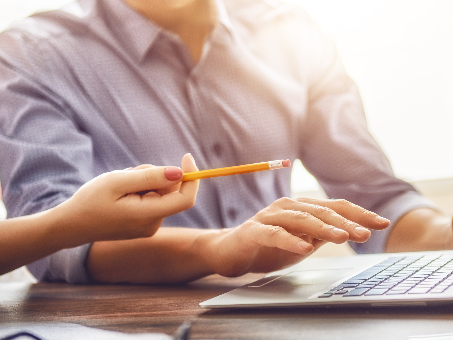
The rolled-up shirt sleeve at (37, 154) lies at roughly one thousand five millimetres from the camera.
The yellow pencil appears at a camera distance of seven hundred sixty-eight millimetres.
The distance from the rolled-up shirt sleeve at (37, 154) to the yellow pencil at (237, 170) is three hundred fifty-eight millimetres.
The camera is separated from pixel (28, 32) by one thousand one hundred sixty-five millimetres.
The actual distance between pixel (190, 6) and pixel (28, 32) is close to two hundred sixty-two millimetres.
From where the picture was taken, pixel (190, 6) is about one thousand two hundred forty-eight millimetres away.
